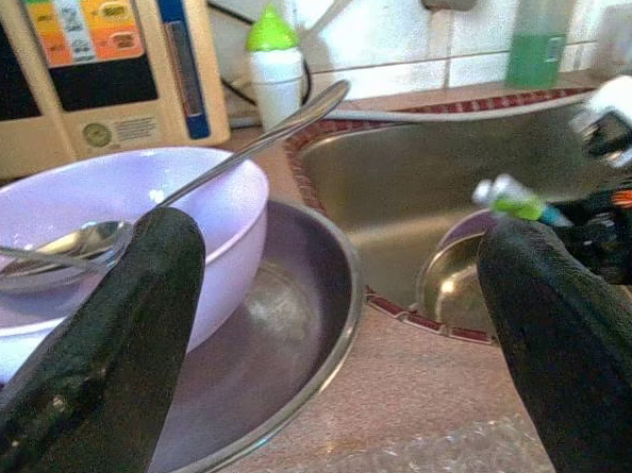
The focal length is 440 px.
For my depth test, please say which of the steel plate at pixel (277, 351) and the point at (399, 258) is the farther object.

The point at (399, 258)

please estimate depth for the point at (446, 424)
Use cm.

Approximately 16.2 centimetres

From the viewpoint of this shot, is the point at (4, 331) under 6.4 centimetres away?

No

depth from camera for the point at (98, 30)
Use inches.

Approximately 11.6 inches

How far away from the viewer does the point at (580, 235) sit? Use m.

Approximately 0.269 metres

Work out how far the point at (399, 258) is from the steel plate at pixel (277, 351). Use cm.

Approximately 31.1 centimetres

